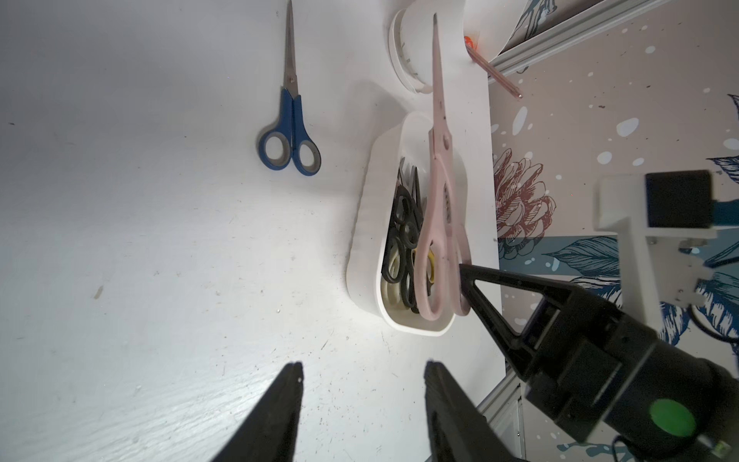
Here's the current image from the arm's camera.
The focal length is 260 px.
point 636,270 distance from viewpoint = 13.8 cm
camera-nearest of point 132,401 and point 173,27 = Point 132,401
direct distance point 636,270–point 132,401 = 31.6 cm
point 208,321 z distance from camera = 20.7 cm
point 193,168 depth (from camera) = 20.6 cm
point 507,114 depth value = 68.1 cm
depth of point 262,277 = 23.8 cm
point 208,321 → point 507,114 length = 77.2 cm
